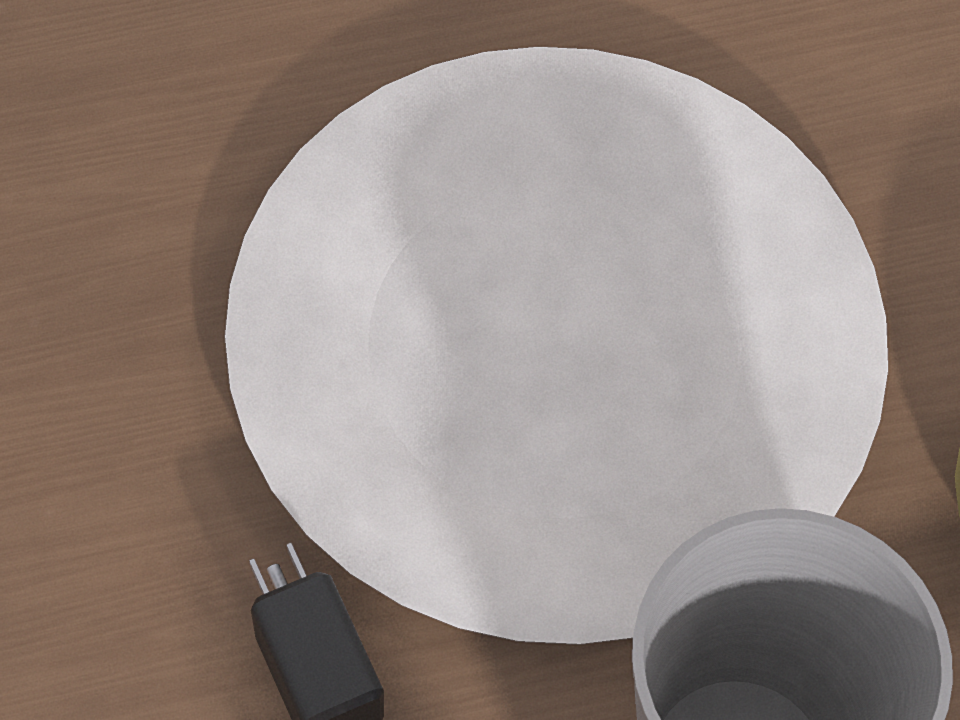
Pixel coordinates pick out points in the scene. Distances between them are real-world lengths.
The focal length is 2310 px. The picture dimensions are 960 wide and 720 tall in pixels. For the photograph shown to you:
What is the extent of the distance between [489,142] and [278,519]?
0.513ft

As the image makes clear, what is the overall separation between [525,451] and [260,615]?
113mm

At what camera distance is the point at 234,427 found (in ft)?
2.543

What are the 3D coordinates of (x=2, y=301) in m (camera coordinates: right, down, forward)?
(-0.164, -0.020, 0.792)

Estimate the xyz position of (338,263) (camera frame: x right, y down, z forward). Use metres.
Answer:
(-0.049, -0.033, 0.792)

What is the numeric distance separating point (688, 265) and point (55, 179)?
0.224 metres

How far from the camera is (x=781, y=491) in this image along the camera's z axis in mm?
757

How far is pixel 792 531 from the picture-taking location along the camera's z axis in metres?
0.652

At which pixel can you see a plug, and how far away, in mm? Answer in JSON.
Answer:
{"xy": [314, 648], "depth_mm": 704}

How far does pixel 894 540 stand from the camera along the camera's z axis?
765 mm

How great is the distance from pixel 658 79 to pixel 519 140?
54 millimetres

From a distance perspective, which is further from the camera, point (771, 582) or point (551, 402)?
point (551, 402)

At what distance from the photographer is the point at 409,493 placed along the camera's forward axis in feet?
2.487

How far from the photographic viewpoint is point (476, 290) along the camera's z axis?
796 mm

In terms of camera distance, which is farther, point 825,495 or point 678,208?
point 678,208

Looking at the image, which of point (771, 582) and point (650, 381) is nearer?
point (771, 582)

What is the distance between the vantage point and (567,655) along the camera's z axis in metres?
0.745

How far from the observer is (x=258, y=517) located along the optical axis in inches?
29.98
